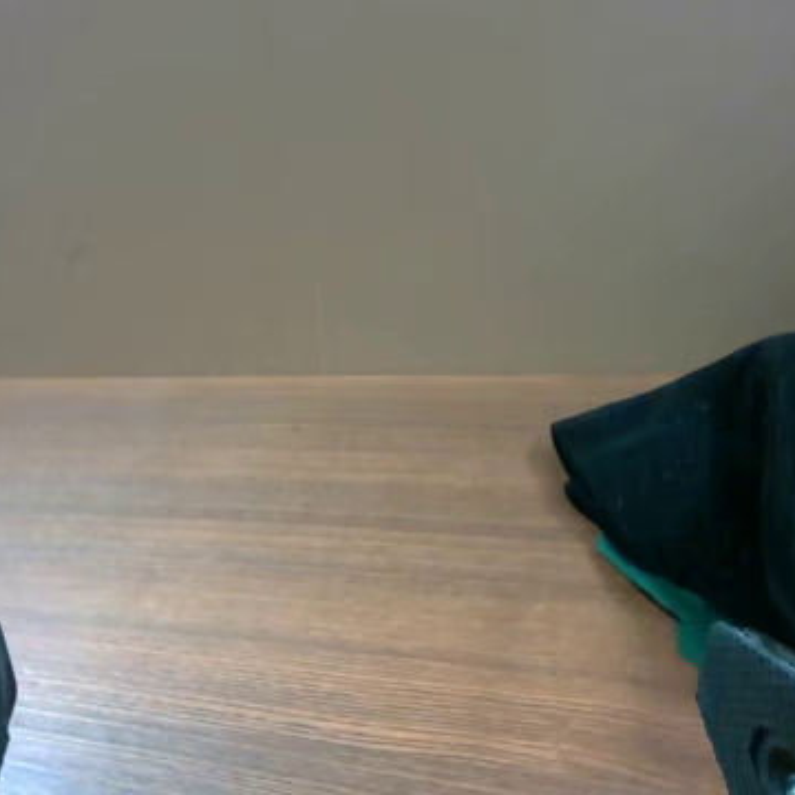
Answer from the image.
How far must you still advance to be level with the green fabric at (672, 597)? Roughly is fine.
20 cm
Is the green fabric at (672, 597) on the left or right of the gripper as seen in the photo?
right
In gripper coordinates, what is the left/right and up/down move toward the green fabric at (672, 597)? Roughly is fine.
right 14 cm, down 16 cm
